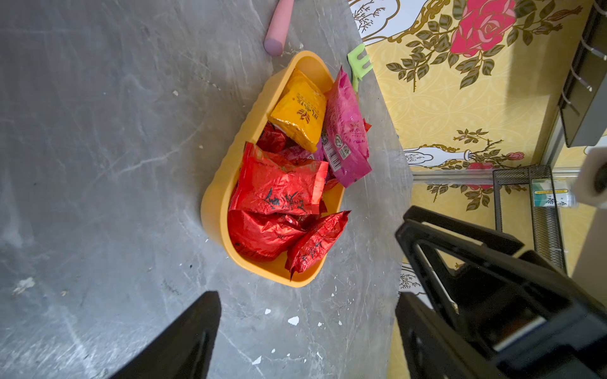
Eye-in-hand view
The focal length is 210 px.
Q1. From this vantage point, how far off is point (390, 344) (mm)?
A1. approx. 736 mm

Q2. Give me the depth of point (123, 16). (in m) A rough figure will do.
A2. approx. 0.17 m

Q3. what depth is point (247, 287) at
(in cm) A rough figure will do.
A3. approx. 26 cm

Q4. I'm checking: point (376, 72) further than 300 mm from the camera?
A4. yep

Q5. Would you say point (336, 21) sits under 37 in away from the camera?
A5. yep

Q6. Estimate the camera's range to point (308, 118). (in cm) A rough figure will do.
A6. approx. 22 cm

